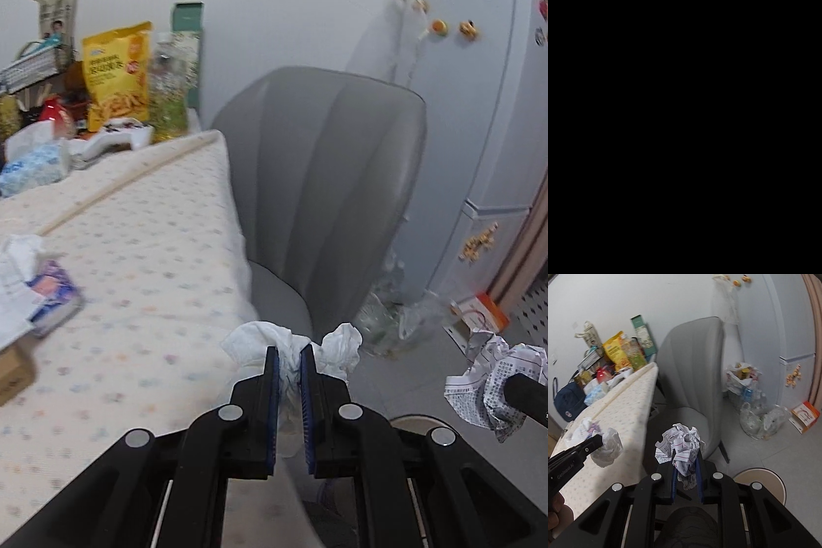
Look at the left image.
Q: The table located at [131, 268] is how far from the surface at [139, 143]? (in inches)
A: approximately 12.5in
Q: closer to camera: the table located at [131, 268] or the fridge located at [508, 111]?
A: the table
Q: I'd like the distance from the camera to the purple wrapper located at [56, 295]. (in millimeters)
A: approximately 205mm
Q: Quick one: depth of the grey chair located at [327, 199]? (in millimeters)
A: approximately 534mm
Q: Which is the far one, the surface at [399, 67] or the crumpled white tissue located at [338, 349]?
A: the surface at [399, 67]
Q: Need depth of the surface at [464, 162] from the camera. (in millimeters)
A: approximately 744mm
